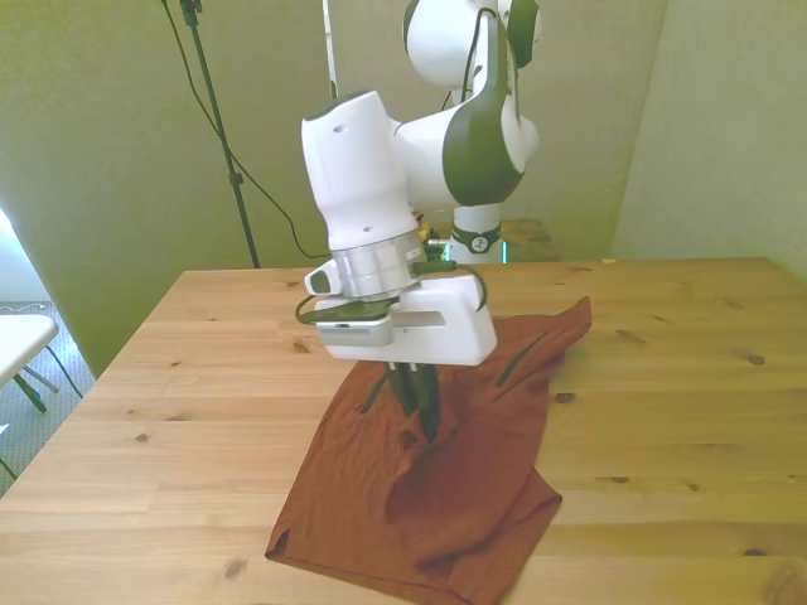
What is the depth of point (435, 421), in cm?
51.9
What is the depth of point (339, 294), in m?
0.478
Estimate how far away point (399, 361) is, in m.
0.501
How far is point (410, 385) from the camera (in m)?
0.503
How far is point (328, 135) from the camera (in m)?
0.415
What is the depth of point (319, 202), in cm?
44.7
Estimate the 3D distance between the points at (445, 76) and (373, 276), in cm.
31.7
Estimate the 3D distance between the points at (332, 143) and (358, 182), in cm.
3.8
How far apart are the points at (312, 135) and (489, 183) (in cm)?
16.2
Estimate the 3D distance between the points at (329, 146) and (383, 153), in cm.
4.6
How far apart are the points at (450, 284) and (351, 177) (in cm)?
12.3
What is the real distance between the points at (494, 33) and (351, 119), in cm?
22.7
